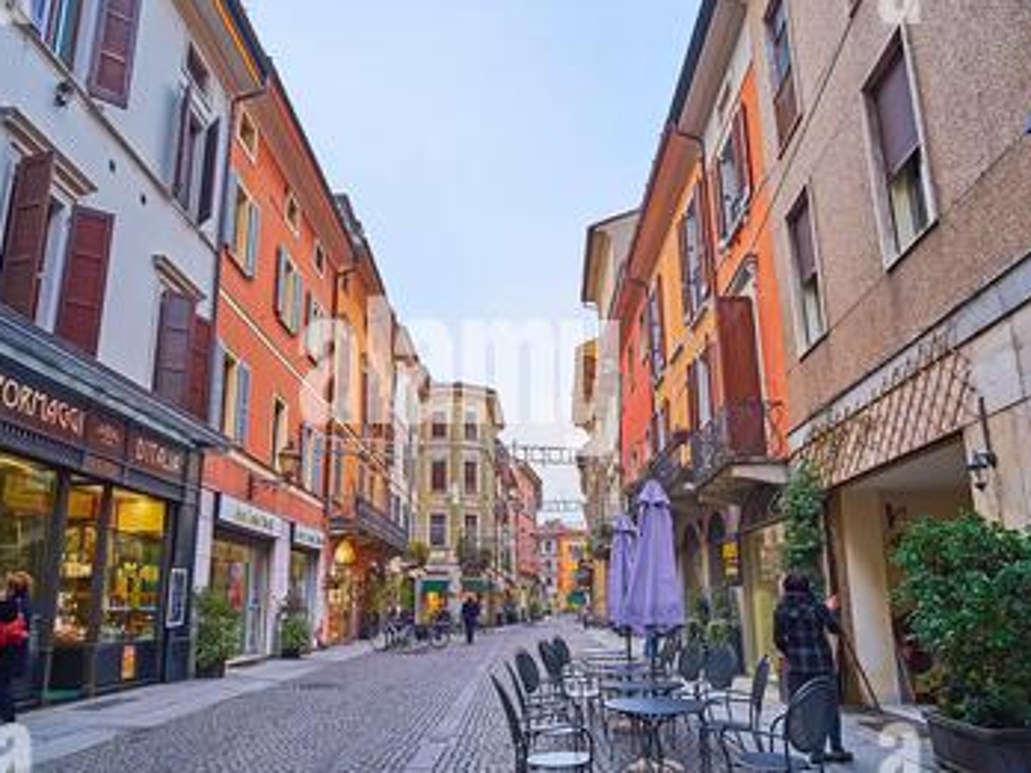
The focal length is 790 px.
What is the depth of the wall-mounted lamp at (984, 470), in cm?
656.6
